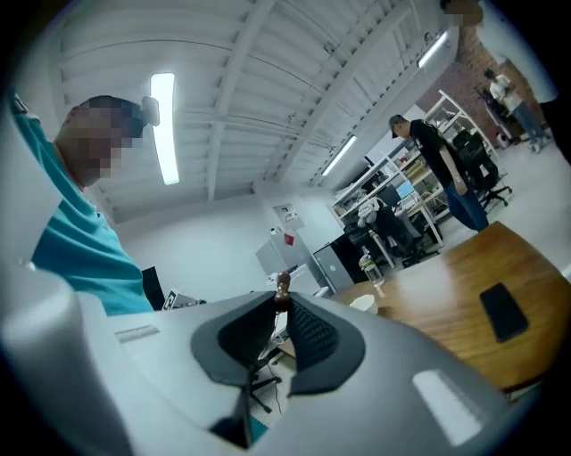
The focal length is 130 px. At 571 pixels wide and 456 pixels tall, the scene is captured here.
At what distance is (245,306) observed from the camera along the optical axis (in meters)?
0.074

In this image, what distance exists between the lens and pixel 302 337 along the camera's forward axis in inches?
3.12

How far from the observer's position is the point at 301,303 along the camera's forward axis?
0.279 feet

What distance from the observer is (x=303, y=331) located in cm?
7.9

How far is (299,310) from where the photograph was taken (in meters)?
0.086
